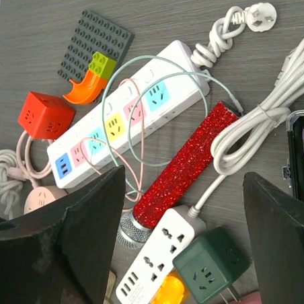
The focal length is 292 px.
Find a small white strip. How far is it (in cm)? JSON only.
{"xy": [161, 253], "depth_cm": 36.5}
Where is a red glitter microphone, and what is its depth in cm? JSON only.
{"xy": [185, 166], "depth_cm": 34.8}
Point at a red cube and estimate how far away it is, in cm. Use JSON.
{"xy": [46, 114], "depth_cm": 46.4}
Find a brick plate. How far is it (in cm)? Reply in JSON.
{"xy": [94, 42], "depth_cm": 48.2}
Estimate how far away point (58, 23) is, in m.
0.551
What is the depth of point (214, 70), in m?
0.373
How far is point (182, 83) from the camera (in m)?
0.364
